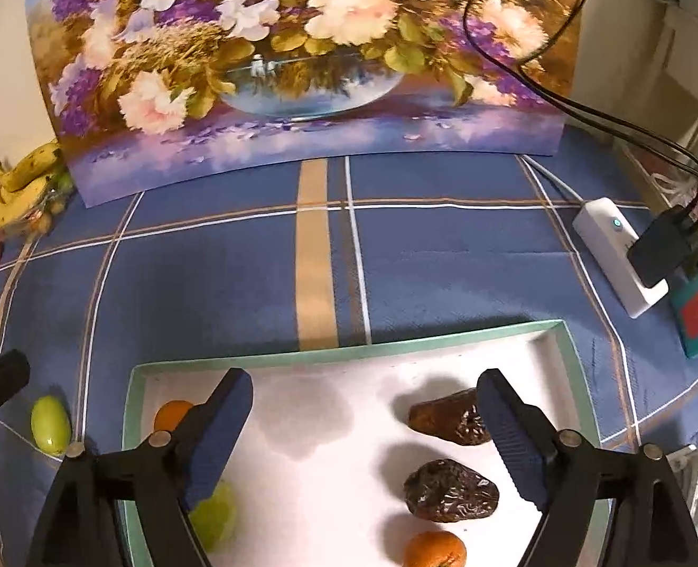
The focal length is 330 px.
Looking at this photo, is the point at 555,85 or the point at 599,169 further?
the point at 599,169

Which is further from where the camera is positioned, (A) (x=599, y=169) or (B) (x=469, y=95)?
(A) (x=599, y=169)

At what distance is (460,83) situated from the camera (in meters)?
0.25

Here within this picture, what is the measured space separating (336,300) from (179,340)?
0.387 ft

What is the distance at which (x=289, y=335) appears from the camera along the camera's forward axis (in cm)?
20.8

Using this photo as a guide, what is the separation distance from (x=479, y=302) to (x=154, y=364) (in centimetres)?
22.3

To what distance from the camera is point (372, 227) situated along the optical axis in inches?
9.94

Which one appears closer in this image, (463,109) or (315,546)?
(315,546)

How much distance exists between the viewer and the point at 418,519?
0.487ft

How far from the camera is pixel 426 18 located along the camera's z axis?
0.20 meters

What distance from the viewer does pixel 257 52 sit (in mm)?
221

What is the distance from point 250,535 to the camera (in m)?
0.14

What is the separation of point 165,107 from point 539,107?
38.0 centimetres

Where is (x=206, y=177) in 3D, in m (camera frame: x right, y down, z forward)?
(-0.151, -0.111, 0.305)

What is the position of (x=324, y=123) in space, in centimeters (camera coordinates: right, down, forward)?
(-2.4, -15.1, 27.9)

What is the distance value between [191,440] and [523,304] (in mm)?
224

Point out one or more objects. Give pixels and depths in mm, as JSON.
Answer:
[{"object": "green fruit", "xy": [213, 514], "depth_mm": 131}, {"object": "small orange fruit", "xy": [434, 558], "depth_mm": 115}, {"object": "white power strip", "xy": [620, 261], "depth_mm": 207}]

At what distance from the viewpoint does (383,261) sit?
0.23 m
